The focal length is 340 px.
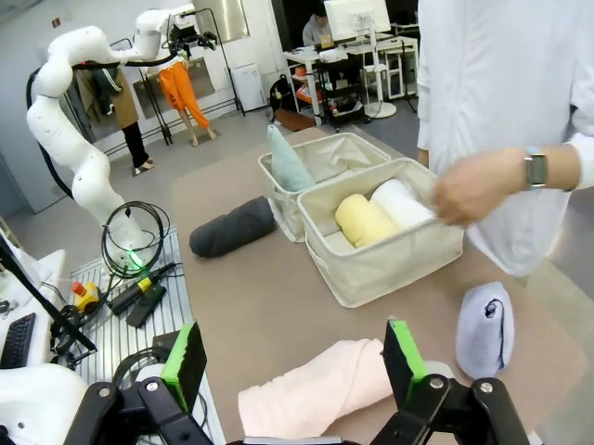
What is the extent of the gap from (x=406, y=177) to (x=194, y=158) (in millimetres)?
3024

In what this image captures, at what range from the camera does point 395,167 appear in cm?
72.8

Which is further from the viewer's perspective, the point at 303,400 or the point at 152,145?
the point at 152,145

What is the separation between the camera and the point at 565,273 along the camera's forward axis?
1.46 meters

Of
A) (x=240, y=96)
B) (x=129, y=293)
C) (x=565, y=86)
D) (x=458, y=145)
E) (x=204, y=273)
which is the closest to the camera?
(x=565, y=86)

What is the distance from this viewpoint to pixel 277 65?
4.22m

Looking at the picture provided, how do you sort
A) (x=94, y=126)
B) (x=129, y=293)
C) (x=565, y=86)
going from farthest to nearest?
(x=94, y=126) > (x=129, y=293) > (x=565, y=86)

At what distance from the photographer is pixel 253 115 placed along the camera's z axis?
4072mm

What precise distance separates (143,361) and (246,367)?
1.204 feet

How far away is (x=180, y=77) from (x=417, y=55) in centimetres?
263.3

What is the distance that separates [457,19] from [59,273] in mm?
1386

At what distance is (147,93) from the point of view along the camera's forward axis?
3599mm

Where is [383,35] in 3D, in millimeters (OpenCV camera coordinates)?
(942, -2117, 3180)

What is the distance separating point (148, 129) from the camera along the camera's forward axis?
385.4 cm

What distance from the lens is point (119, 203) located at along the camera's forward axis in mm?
937

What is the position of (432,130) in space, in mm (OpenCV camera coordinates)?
(310, -227, 708)

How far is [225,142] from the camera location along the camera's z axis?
11.623 feet

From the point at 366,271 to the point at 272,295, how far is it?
21.4 centimetres

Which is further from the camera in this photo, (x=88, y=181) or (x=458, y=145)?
(x=88, y=181)

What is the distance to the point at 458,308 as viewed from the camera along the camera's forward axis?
555mm

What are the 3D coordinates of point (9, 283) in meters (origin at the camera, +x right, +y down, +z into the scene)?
(-1.196, 0.224, 1.019)

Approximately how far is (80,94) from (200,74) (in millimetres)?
1530

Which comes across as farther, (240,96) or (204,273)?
(240,96)
